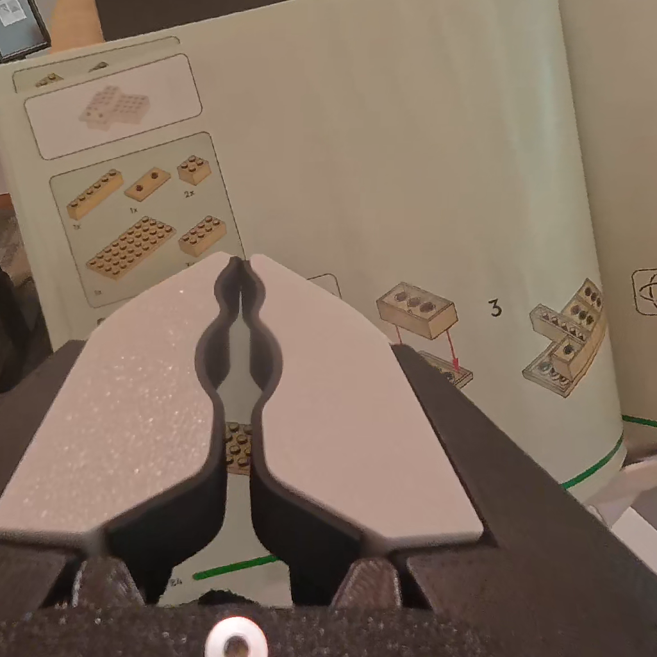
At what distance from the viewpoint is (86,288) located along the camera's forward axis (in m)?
0.16

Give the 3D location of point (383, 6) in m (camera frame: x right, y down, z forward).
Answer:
(0.016, -0.102, 0.160)

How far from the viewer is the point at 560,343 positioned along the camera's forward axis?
18.1 cm

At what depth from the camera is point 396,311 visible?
168 mm

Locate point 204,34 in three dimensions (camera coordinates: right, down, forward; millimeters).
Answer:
(-39, -94, 153)

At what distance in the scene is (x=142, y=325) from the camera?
0.309ft

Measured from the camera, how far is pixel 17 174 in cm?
14.8

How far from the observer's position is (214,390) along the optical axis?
0.10 metres

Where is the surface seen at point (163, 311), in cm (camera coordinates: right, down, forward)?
(-3.3, -0.4, 9.8)

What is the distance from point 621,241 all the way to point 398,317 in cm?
8.9

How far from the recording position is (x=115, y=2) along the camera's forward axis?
0.489 feet

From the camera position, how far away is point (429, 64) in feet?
0.54

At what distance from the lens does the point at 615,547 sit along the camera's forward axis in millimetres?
73
